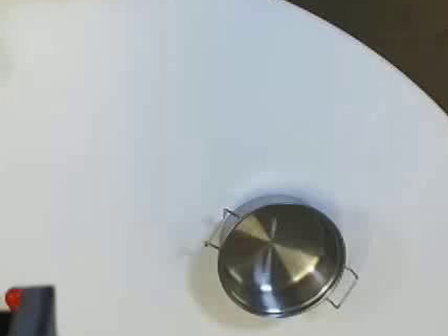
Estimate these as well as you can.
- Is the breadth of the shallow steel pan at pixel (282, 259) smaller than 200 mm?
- yes
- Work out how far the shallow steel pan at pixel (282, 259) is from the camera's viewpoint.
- Roughly 613 mm.
